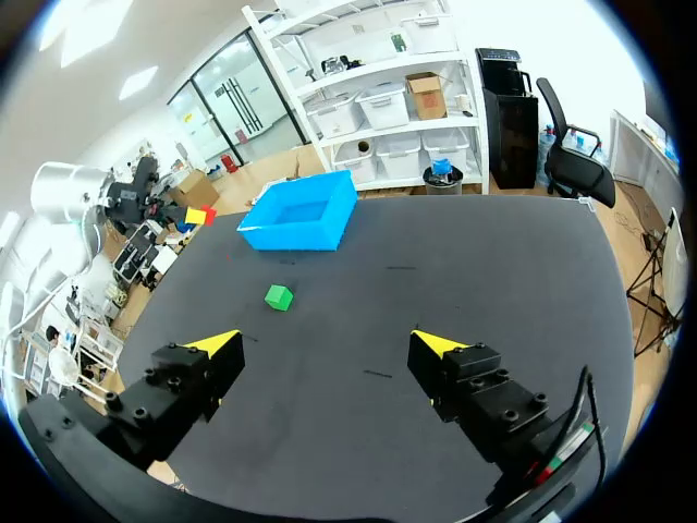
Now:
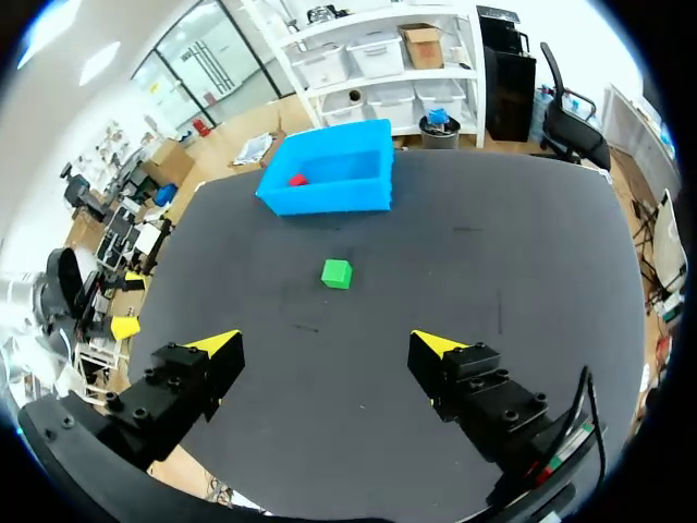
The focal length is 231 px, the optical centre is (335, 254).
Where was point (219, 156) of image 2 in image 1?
[242, 193]
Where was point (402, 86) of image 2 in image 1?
[410, 137]
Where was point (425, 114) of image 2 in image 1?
[430, 165]
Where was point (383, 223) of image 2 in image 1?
[328, 261]
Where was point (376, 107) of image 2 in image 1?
[384, 158]
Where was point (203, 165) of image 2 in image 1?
[227, 199]
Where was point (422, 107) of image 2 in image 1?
[428, 157]
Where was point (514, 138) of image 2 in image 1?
[521, 186]
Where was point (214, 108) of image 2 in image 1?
[244, 146]
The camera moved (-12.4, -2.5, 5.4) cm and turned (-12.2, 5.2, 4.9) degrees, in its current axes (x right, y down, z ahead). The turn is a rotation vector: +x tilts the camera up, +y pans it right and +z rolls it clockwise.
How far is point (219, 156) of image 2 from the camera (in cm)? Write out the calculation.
In image 1: (242, 193)
Lens distortion: too large to triangulate
Depth by eye ≈ 244.5 cm
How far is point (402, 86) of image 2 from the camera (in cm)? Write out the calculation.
In image 1: (410, 137)
Lens distortion: too large to triangulate
Depth by eye ≈ 114.7 cm
